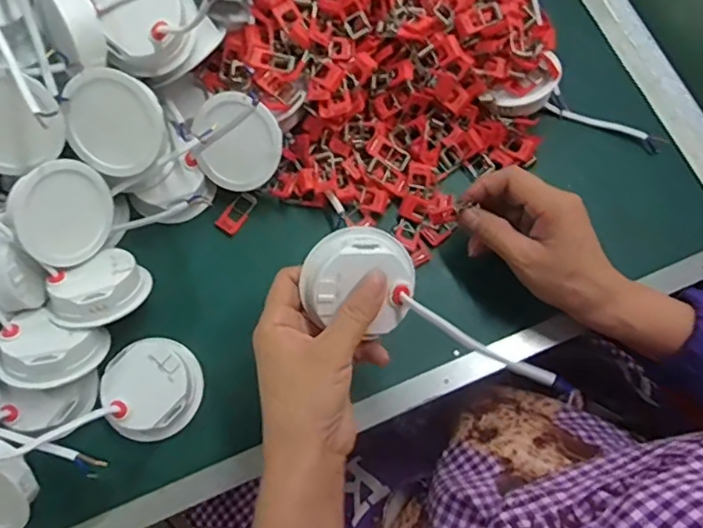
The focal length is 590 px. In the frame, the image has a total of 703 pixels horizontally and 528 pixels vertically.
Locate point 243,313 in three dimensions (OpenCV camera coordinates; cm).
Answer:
(-8.4, 3.8, 45.6)

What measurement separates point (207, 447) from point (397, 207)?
234 millimetres

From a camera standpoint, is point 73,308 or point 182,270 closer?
point 73,308

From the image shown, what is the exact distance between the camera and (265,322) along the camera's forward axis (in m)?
0.35

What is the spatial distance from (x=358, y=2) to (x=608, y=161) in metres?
0.25

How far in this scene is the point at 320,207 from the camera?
47.6 centimetres

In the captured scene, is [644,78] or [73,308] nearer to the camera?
[73,308]

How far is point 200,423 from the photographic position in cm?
42.5

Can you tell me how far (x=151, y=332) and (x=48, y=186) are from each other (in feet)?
0.41

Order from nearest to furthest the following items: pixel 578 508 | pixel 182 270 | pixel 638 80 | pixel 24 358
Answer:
pixel 578 508, pixel 24 358, pixel 182 270, pixel 638 80

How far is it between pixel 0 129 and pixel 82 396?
192mm

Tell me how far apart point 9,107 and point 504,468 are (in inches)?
16.45

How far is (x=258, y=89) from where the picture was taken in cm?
46.3

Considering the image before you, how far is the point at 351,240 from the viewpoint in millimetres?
354

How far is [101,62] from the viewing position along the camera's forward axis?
0.40 metres

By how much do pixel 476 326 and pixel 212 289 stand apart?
20.7 centimetres

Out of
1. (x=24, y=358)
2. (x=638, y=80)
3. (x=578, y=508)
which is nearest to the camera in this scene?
(x=578, y=508)

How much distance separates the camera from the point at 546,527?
318 mm

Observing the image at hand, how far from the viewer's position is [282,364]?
34.1 centimetres

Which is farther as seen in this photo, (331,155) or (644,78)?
(644,78)

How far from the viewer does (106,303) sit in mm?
403

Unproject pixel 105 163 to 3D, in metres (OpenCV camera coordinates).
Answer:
(-0.176, -0.072, 0.420)

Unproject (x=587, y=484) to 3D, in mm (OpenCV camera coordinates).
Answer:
(135, 126, 335)
